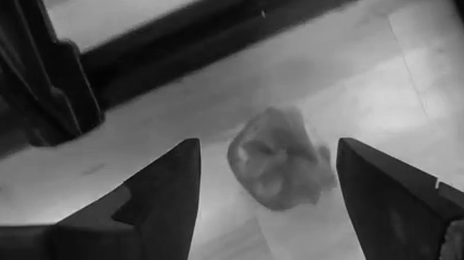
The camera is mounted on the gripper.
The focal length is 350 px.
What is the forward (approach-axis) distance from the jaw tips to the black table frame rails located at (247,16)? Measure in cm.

2.9

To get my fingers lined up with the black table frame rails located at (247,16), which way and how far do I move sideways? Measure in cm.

0.8 left

